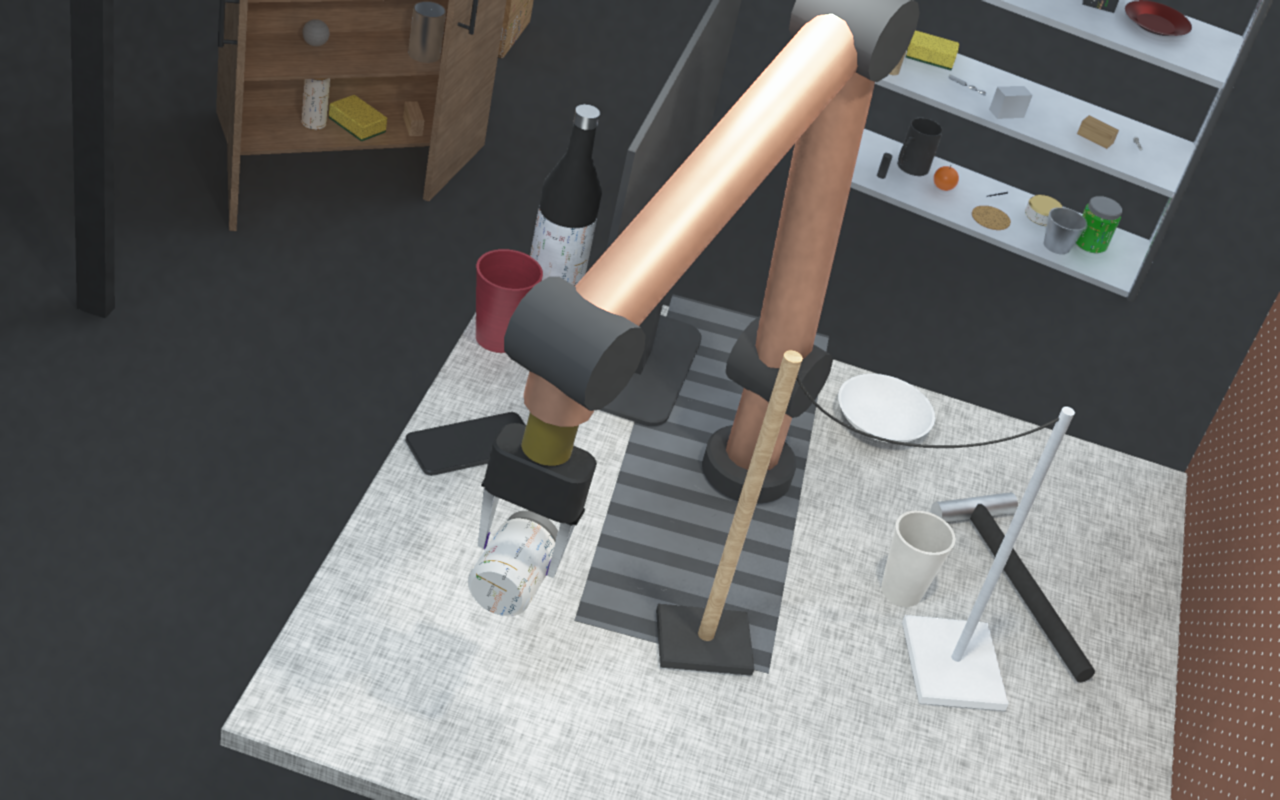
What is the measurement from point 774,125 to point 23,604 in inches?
65.75

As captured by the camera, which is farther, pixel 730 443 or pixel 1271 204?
pixel 1271 204

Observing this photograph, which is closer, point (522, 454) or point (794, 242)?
point (522, 454)

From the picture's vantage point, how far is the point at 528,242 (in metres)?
3.75

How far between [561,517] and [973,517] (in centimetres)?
71.7

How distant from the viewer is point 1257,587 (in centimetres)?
186.6

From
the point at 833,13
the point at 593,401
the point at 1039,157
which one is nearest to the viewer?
the point at 593,401

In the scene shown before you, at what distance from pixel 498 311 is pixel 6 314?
1.44 metres

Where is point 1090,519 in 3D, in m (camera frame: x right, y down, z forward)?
(0.572, 0.152, 2.262)

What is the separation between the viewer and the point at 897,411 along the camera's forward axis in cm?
234.8

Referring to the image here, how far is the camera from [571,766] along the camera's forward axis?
1.82m

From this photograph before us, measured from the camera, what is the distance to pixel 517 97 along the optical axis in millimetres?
4183

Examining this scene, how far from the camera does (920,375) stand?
3659 millimetres

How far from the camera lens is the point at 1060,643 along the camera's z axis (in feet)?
6.74

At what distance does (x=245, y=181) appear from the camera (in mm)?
3732

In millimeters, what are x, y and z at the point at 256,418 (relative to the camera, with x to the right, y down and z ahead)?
(-688, 33, 3196)

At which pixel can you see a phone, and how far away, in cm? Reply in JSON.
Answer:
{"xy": [457, 443], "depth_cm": 213.7}

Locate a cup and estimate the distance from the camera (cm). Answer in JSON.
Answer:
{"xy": [915, 556], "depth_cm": 201.6}

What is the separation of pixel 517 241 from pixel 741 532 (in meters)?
1.99
